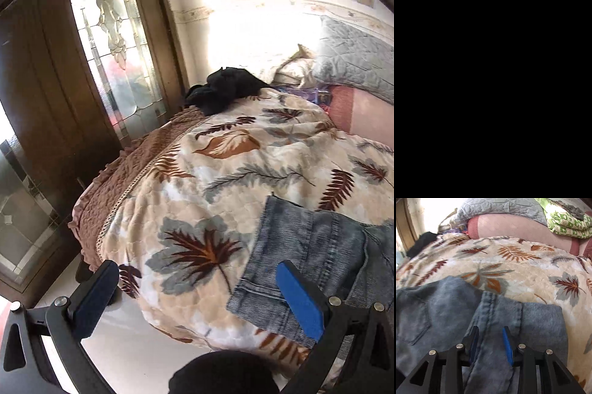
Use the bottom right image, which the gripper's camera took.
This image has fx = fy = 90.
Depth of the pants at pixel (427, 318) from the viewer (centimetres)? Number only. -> 13.8
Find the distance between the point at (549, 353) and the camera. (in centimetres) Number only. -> 5.9
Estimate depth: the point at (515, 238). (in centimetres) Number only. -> 46.1
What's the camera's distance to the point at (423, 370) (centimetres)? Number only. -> 3.7
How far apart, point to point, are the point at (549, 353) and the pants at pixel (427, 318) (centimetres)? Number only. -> 19.1
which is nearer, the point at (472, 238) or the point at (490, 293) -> point at (490, 293)
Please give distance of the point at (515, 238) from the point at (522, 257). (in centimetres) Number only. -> 26.2
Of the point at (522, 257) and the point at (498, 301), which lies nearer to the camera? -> point at (498, 301)
